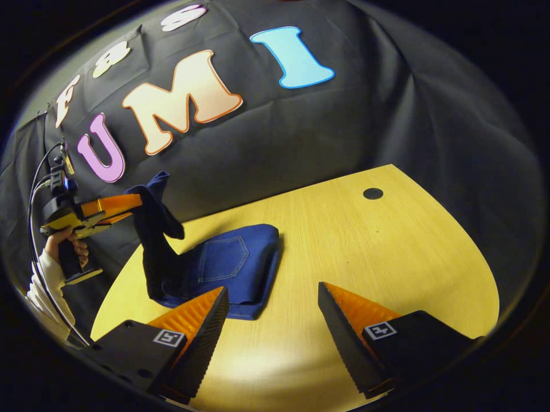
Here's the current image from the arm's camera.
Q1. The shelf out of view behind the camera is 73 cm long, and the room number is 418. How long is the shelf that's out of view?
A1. 73 cm

Q2. Has the blue jeans at (227, 266) got more than 200 mm of space between it and the camera? True or false?
A2. True

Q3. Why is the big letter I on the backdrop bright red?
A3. The letter I isn't red; it is light blue.

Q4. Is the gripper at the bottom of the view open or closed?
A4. The gripper is open, with a gap between its two fingers.

Q5. Camera-wise, the surface at (261, 134) or the yellow wooden table at (362, 257), which is closer? Use a full sentence.
A5. Checking the surface at (261, 134) against the yellow wooden table at (362, 257), the one with less depth is the yellow wooden table at (362, 257).

Q6. How much distance separates the camera from the surface at (308, 220) in mm? Use a full sentence.
A6. The camera is separated from the surface at (308, 220) by 470 mm.

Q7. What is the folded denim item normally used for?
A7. It is normally worn as clothing on the legs.

